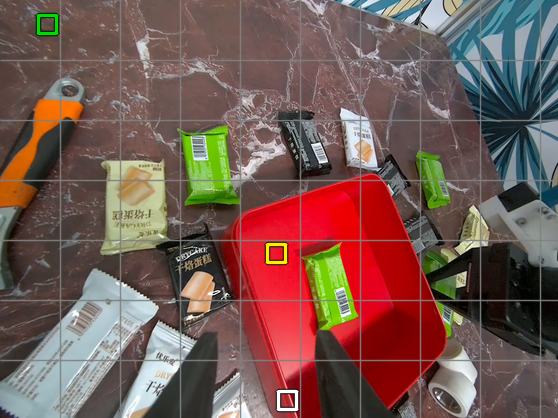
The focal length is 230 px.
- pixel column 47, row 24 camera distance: 212 mm.
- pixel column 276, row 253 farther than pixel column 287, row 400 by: 83 mm.
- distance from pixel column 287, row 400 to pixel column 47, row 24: 376 mm.
